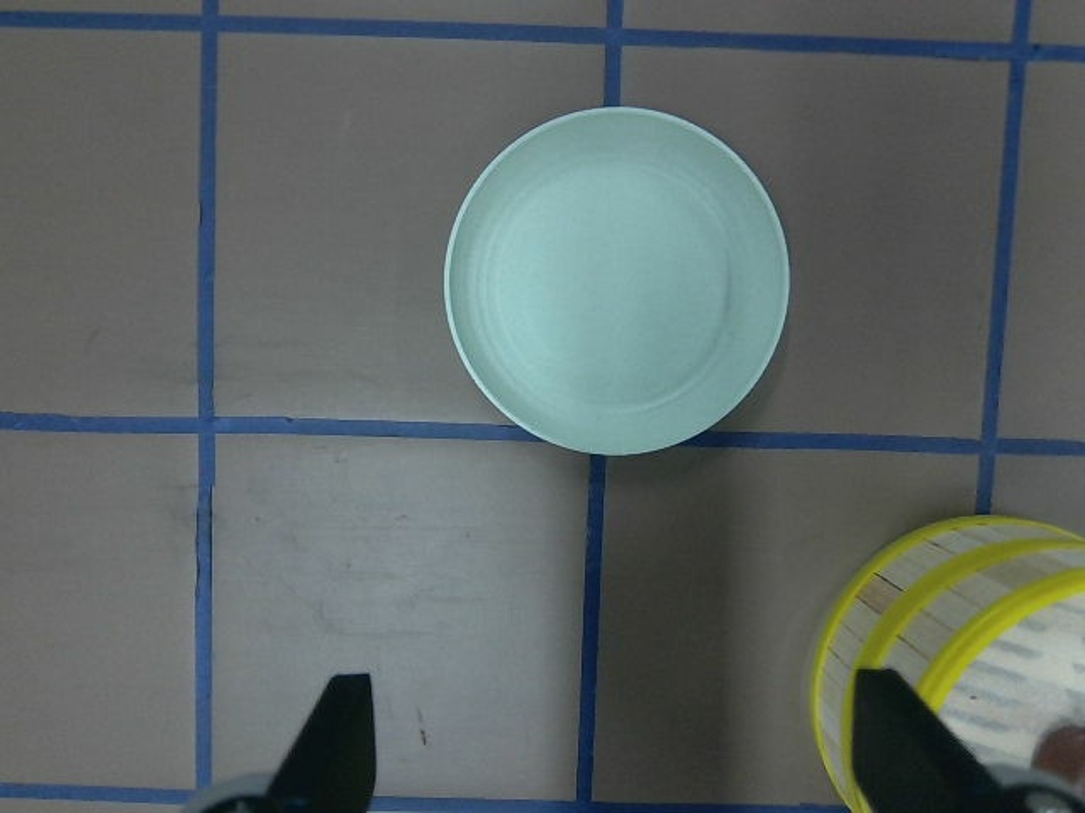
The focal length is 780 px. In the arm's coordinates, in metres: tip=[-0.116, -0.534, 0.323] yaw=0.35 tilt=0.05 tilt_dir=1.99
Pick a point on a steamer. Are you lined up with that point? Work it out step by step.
Steamer: at (948, 663)
Spot straight below the gripper: (569, 472)
Offset right in the picture: about 0.176 m
Offset up in the picture: about -0.077 m
Picture right, in the arm's axes = (cos(yaw), sin(yaw)) = (cos(0.35), sin(0.35)) = (0.939, 0.343)
Picture up, in the arm's axes = (-sin(yaw), cos(yaw)) = (-0.343, 0.939)
Move = offset right * picture right + offset up * picture up = 0.176 * (0.939, 0.343) + (-0.077) * (-0.343, 0.939) = (0.192, -0.012) m
Target = tip + move = (-0.116, -0.534) + (0.192, -0.012) = (0.076, -0.546) m
Distance to move = sqrt(0.192^2 + (-0.012)^2) = 0.192 m
Lined up (within 0.02 m)? 0.192 >= 0.02, so no
